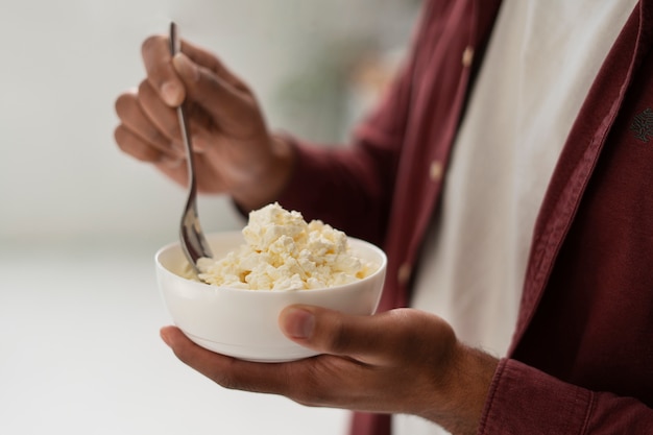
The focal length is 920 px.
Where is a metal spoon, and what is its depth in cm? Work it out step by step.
Location: (189, 214)
Edge pixels: (172, 22), (197, 272)
Apparent size = sqrt((197 - 172)^2 + (272 - 22)^2) = 251 px
Actual size ≈ 16.3 cm
Distance = focal length * actual size / apparent size = 920 * 16.3 / 251 = 59.7 cm
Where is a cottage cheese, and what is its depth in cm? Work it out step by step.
Location: (287, 255)
Edge pixels: (199, 259), (377, 265)
Apparent size = sqrt((377 - 199)^2 + (265 - 259)^2) = 178 px
Actual size ≈ 10.5 cm
Distance = focal length * actual size / apparent size = 920 * 10.5 / 178 = 54.3 cm
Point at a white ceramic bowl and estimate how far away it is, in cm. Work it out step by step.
Location: (254, 307)
Edge pixels: (166, 305), (379, 298)
Apparent size = sqrt((379 - 166)^2 + (305 - 298)^2) = 213 px
Actual size ≈ 12.0 cm
Distance = focal length * actual size / apparent size = 920 * 12.0 / 213 = 51.8 cm
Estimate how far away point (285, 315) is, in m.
0.495
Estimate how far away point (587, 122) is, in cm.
59.1
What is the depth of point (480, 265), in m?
0.734
